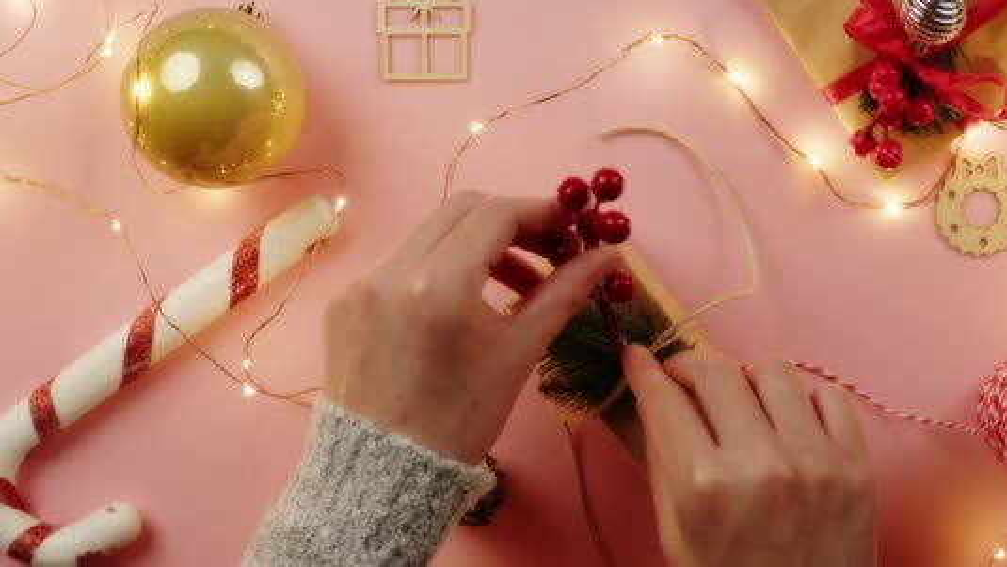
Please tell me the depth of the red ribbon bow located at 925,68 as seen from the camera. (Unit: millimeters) The z-distance from the camera to the red ribbon bow located at 925,68 is 604 mm.
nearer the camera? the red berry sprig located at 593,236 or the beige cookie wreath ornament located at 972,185 Between the red berry sprig located at 593,236 and the beige cookie wreath ornament located at 972,185, the one that comes first in depth is the red berry sprig.
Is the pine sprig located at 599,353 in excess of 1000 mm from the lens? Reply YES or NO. NO
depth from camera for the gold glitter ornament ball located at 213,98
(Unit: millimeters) The camera sees the gold glitter ornament ball located at 213,98 at a depth of 560 mm.
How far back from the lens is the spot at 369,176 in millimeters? The distance between the camera and the spot at 369,176 comes out to 626 mm.
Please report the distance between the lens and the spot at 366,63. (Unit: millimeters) From where the picture was taken, the spot at 366,63 is about 628 mm away.
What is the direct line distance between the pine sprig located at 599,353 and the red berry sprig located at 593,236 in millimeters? The distance separating the pine sprig located at 599,353 and the red berry sprig located at 593,236 is roughly 47 mm.
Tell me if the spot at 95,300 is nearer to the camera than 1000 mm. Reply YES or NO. YES
